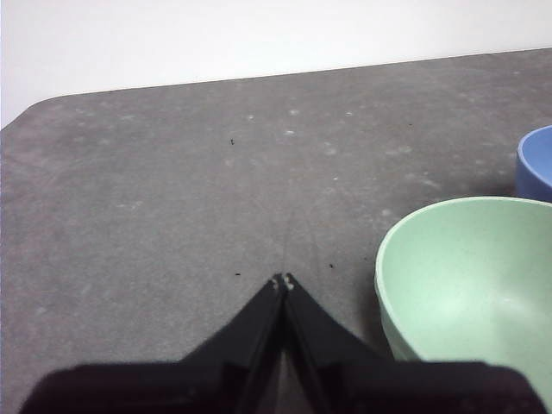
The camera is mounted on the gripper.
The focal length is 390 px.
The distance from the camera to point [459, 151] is 0.45 m.
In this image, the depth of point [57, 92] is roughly 0.71 m.
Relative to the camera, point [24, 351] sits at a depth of 0.26 m.
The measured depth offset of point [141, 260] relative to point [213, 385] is 0.28 m.
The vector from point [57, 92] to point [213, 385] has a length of 0.81 m.
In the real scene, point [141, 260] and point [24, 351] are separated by 0.10 m, point to point.
